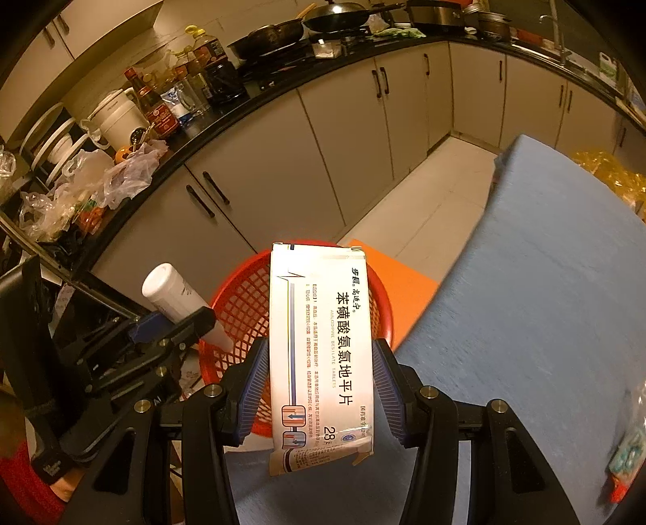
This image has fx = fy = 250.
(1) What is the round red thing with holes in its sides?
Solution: A plastic basket
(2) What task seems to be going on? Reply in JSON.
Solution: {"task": "moving a medicine box with a gripper"}
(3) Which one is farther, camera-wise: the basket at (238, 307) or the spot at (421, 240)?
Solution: the spot at (421, 240)
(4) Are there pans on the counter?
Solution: Yes, there are pans on the counter.
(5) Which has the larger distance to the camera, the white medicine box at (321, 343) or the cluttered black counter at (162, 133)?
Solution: the cluttered black counter
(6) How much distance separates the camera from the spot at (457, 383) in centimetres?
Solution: 16.6 centimeters
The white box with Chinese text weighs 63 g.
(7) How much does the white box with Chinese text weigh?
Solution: 63 g
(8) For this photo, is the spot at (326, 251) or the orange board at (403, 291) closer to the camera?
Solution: the spot at (326, 251)
